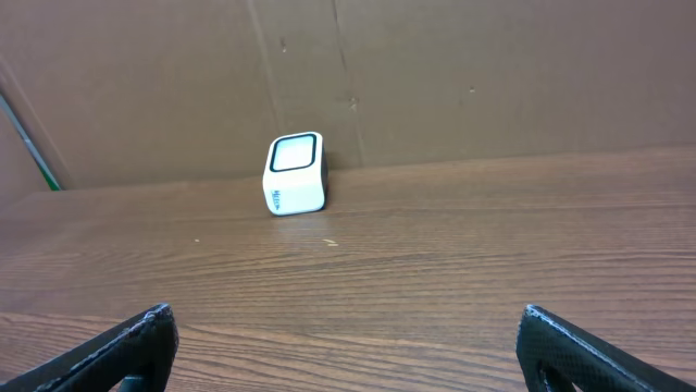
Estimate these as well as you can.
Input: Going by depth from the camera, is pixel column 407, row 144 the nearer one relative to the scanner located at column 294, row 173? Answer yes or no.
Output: no
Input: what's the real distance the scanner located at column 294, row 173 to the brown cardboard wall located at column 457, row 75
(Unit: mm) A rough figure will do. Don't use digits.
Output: two hundred ninety-five millimetres
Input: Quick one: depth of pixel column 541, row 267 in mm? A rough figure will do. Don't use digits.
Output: three hundred forty-eight millimetres
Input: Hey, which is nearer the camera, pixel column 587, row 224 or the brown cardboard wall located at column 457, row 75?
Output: pixel column 587, row 224
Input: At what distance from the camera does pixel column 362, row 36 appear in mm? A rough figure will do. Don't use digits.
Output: five hundred fifty-seven millimetres
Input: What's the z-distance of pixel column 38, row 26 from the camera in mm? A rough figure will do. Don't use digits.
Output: seven hundred twelve millimetres
